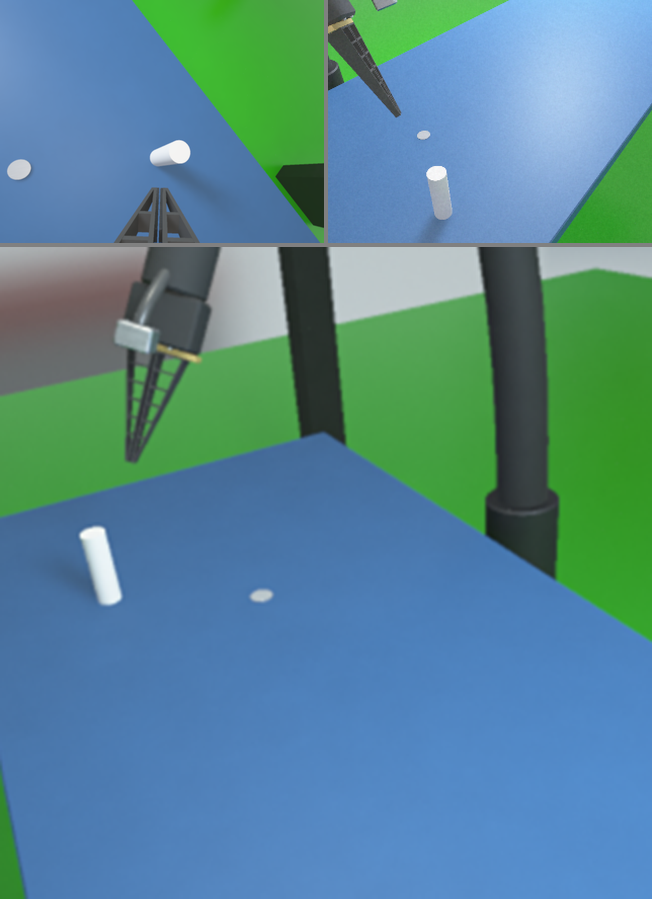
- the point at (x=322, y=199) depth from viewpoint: 123.0 cm
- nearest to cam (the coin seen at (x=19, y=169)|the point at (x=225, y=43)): the coin seen at (x=19, y=169)
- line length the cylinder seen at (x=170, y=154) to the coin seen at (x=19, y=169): 18.5 cm
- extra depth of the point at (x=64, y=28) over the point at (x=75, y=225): 6.3 cm
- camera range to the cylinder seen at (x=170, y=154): 19.9 cm
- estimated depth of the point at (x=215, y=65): 156.6 cm
